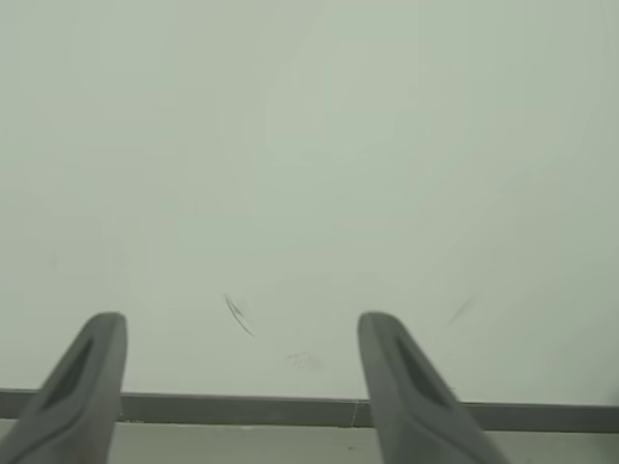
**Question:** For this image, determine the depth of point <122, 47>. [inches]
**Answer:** Looks like 19.6 inches.

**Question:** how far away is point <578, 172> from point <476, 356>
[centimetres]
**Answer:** It's about 24.6 centimetres.

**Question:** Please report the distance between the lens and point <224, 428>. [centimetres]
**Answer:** 70.7 centimetres from the camera.

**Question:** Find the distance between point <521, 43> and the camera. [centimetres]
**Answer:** 53.0 centimetres.

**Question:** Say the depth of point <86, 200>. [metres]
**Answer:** 0.565 metres or so.

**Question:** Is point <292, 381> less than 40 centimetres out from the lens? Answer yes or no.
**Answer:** no

